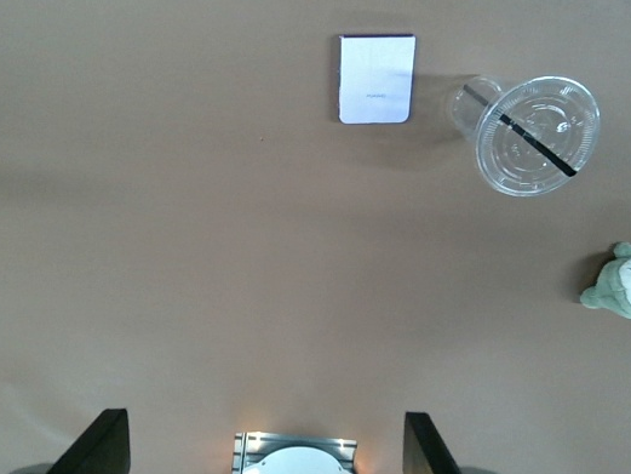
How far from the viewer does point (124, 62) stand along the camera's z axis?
0.478 meters

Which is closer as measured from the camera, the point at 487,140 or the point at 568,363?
the point at 487,140

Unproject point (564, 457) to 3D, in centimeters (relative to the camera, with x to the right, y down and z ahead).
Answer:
(41.7, 36.9, 77.7)

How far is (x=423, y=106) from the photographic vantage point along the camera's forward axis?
1.681 ft

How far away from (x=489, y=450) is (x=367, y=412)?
22.7cm

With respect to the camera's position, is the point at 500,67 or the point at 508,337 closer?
the point at 500,67

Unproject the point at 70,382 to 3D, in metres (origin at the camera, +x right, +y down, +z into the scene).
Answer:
(-0.360, 0.213, 0.667)

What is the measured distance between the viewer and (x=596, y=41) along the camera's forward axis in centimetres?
48.9

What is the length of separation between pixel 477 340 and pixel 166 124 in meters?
0.497

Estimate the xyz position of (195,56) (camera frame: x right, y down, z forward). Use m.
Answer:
(-0.123, -0.184, 0.479)

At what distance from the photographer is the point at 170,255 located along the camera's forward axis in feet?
1.902

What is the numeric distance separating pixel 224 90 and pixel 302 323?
31.4 cm

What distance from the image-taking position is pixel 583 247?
59.9 cm

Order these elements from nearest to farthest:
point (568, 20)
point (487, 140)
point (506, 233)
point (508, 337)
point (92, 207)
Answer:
point (487, 140)
point (568, 20)
point (92, 207)
point (506, 233)
point (508, 337)

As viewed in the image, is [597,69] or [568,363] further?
[568,363]

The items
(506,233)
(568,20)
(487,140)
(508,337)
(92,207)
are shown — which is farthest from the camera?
(508,337)

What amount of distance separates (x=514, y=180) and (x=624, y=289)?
10.71 inches

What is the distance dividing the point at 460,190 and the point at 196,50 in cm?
33.1

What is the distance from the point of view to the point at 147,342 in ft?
2.098

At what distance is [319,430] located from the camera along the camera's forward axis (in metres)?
0.730

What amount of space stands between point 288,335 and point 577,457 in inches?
21.50

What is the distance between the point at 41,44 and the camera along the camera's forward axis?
46.7 centimetres

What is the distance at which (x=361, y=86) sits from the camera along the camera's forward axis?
19.17 inches
